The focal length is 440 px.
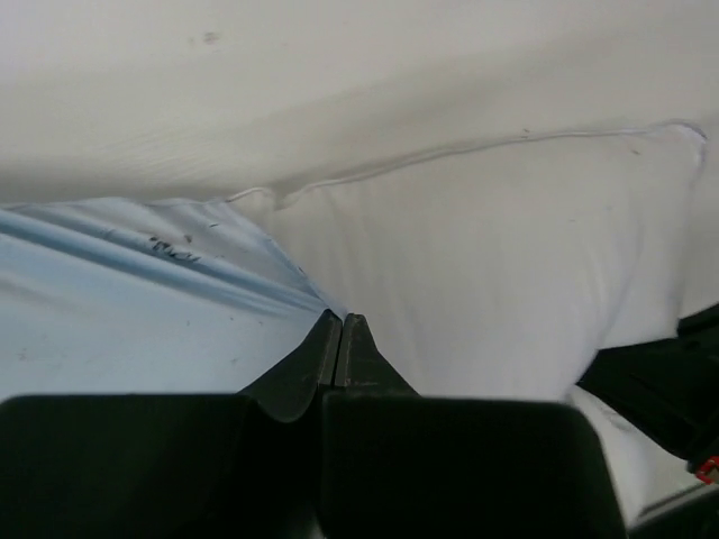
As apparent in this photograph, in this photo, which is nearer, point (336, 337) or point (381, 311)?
point (336, 337)

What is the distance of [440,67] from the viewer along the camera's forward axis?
35.6cm

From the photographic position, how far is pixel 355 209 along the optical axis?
1.133 feet

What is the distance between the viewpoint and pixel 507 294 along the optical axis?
1.210 ft

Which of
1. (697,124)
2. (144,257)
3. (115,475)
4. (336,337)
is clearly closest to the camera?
(115,475)

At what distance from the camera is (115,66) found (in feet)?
1.051

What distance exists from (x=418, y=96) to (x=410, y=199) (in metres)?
0.085

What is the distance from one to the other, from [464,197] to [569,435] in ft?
1.124

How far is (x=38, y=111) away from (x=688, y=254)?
1.843ft

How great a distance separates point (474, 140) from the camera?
369mm

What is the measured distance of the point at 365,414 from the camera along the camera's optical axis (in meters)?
0.033

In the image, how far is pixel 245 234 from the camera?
0.324 metres

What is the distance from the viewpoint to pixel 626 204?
38.7 centimetres

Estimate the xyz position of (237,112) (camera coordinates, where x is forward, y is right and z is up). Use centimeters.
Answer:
(33.7, -9.4, 12.3)

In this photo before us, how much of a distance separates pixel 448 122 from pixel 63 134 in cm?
29.6

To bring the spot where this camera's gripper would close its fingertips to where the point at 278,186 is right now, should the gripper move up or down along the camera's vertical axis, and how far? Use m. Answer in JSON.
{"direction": "up", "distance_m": 0.085}

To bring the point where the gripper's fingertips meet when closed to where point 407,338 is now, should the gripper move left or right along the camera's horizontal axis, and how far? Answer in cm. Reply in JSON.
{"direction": "right", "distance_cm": 4.4}

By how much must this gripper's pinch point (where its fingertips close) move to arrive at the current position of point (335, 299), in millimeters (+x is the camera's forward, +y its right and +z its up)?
(187, -12, -3)

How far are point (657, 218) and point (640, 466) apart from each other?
9.69 inches

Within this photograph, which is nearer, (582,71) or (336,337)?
(336,337)

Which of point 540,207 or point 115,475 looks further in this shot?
point 540,207

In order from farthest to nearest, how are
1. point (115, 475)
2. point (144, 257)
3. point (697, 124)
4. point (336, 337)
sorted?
point (697, 124), point (144, 257), point (336, 337), point (115, 475)

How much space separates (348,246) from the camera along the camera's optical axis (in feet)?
1.125

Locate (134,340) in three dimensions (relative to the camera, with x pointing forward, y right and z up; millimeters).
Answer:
(333, -171, -51)

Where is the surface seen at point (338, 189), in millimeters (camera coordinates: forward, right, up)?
(346, -16, 66)

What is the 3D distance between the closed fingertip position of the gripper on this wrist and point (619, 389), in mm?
201

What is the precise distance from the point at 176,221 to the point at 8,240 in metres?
0.110
